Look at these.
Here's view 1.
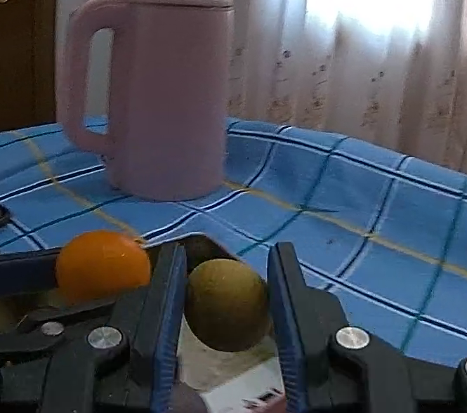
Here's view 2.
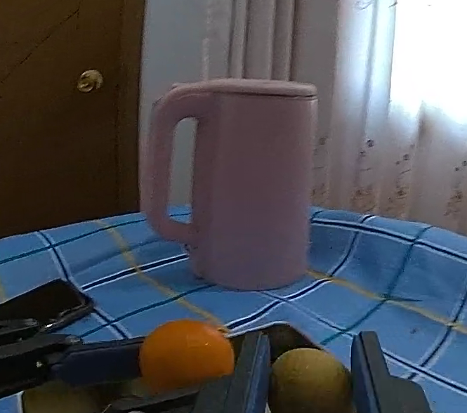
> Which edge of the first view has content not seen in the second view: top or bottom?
bottom
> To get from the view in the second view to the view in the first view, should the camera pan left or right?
right
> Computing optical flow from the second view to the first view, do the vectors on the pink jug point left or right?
left
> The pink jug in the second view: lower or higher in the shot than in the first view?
lower
